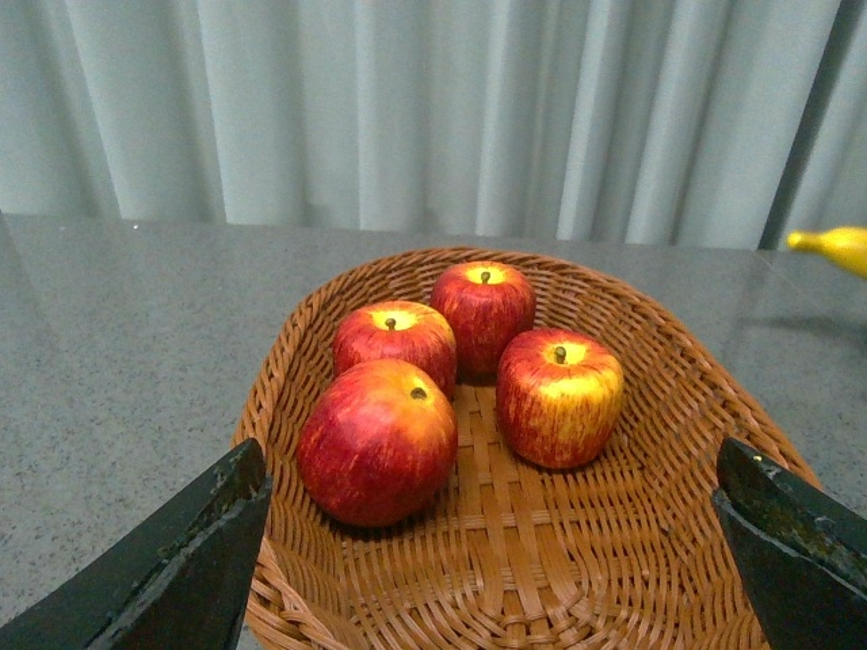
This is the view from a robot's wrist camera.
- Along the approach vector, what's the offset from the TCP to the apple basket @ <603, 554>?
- 8.7 centimetres
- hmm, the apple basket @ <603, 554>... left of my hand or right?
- right
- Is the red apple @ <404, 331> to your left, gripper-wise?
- yes
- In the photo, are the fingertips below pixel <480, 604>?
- no
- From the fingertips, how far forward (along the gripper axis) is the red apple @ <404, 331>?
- 17.9 centimetres
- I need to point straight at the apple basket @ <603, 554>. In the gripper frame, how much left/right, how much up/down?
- 7.0 centimetres right, 14.4 centimetres down
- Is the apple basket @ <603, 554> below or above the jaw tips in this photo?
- below
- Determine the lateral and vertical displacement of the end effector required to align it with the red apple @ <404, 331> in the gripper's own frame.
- 2.4 centimetres left, 7.7 centimetres down
